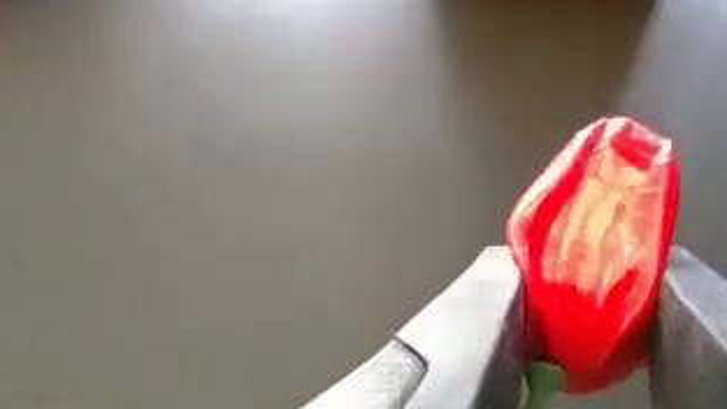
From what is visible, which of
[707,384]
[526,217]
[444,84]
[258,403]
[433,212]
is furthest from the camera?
[444,84]

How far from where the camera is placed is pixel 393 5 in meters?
0.31

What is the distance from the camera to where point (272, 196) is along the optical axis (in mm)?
271

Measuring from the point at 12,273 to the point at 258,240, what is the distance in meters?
0.08

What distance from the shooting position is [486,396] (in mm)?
72

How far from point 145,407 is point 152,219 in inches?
2.57

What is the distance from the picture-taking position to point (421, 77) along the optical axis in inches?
11.36

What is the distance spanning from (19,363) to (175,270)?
0.05m

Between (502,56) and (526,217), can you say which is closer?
(526,217)

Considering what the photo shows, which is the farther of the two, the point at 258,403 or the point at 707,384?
the point at 258,403

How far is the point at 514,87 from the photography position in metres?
0.28

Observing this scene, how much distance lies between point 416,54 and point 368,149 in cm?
4.9

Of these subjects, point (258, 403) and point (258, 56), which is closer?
point (258, 403)

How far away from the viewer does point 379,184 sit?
265mm

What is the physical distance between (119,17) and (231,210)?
11.9cm

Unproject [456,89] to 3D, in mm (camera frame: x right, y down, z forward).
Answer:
(35, -44, 282)

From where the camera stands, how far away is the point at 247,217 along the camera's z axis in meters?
0.27

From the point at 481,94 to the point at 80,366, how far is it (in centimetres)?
15.7

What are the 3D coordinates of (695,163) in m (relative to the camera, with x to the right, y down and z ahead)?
(0.115, -0.013, 0.244)

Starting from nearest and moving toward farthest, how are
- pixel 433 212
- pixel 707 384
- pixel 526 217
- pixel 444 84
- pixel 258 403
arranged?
pixel 707 384 < pixel 526 217 < pixel 258 403 < pixel 433 212 < pixel 444 84

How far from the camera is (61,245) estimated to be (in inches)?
10.87

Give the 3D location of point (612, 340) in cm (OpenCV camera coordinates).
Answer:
(3.1, 1.7, 9.1)

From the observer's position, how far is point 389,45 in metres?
0.30
